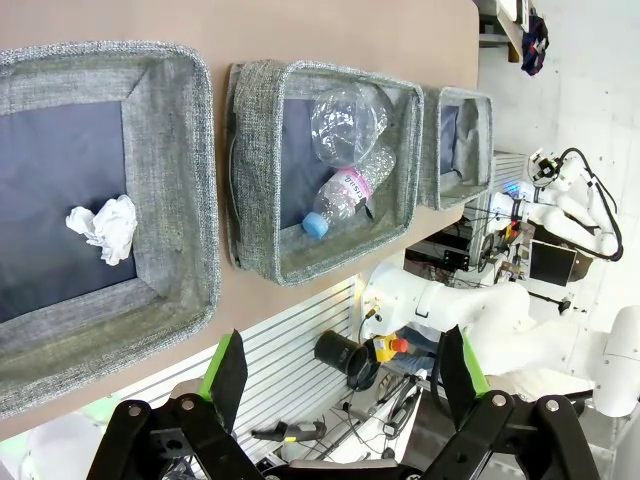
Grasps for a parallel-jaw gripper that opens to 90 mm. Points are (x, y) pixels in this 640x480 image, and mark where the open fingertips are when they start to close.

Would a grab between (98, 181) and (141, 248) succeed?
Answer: No

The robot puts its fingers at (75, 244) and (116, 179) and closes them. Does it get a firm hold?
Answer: Yes

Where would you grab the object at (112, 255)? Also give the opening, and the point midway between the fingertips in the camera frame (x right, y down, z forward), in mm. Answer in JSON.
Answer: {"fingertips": [[96, 187], [116, 268]], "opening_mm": 74, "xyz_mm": [-181, -13, 266]}

